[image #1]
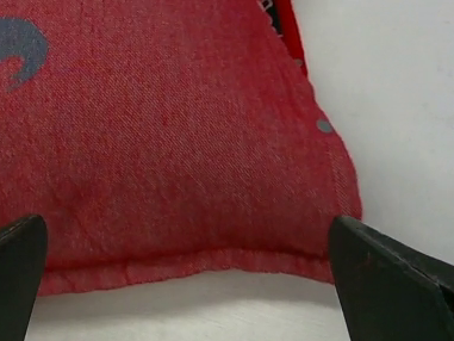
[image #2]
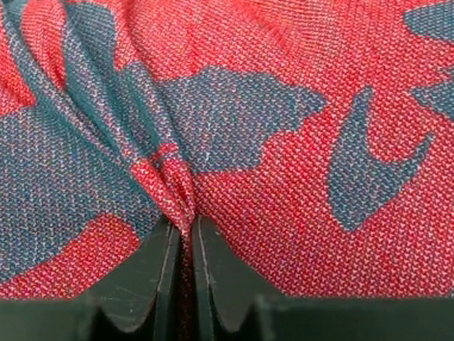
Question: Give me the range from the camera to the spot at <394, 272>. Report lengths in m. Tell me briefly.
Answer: About 0.133 m.

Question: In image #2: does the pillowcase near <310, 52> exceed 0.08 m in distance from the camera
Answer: yes

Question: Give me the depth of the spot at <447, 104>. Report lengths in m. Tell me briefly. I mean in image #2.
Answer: Close to 0.153 m.

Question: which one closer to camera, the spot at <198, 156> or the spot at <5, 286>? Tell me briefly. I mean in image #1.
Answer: The spot at <5, 286>.

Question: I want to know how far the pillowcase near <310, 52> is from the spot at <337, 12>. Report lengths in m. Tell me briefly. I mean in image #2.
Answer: Approximately 0.021 m.

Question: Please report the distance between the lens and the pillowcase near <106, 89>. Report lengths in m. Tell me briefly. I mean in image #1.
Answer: It's about 0.297 m away.

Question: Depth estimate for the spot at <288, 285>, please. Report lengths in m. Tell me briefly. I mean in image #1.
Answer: Looks like 0.425 m.

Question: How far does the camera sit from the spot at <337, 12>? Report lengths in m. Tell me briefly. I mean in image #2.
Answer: Around 0.170 m.

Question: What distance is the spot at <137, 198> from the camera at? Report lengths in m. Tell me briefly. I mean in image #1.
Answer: Around 0.309 m.

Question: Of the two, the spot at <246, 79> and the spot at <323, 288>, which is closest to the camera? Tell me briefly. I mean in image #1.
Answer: It's the spot at <246, 79>.

